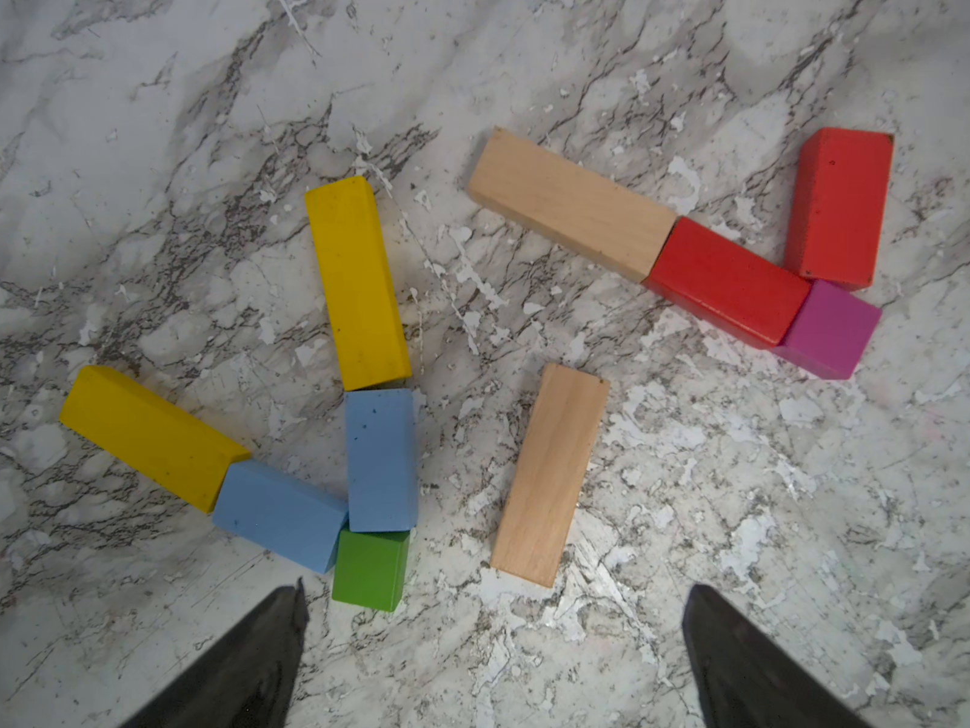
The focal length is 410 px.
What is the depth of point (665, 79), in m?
0.19
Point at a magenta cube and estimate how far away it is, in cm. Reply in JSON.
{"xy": [824, 344], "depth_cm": 17.0}
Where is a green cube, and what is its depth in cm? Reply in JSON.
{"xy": [371, 554], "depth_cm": 18.5}
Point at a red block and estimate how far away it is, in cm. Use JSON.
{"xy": [844, 165], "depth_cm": 17.1}
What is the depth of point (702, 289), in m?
0.17
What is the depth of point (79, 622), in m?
0.21
